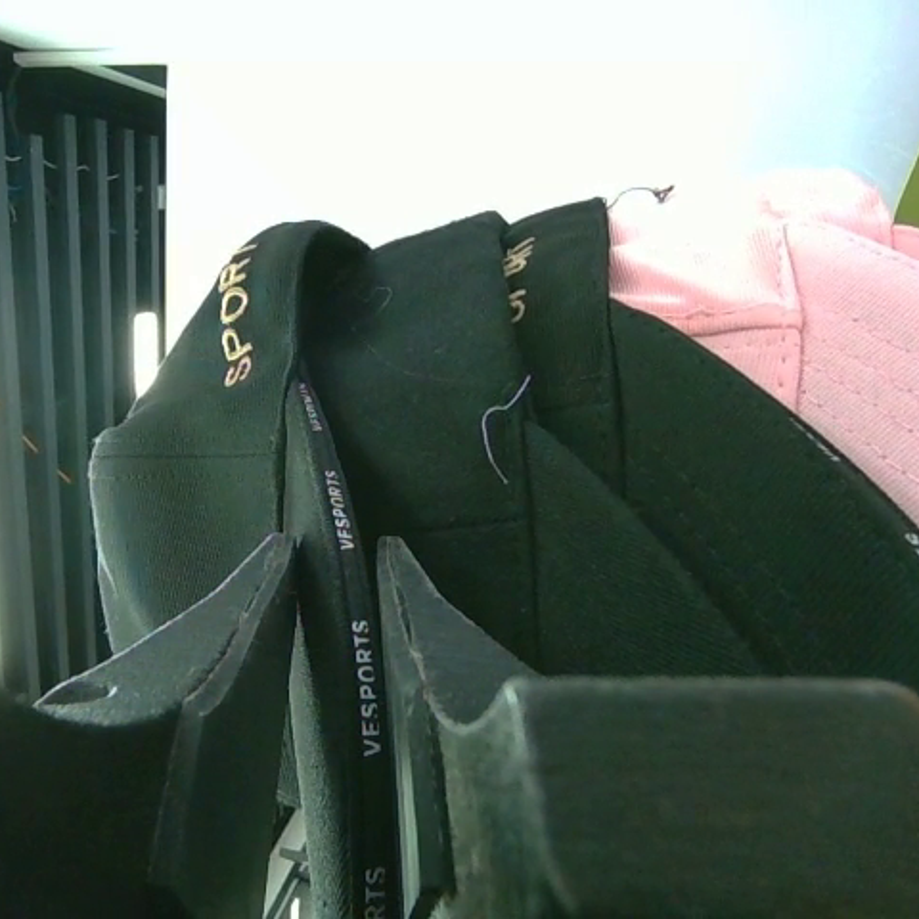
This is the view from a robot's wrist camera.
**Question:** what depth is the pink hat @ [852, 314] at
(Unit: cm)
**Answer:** 13.8

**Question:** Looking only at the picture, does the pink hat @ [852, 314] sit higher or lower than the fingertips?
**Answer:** higher

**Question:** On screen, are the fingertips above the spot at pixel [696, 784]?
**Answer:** yes

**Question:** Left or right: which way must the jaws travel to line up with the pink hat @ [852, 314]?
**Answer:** right

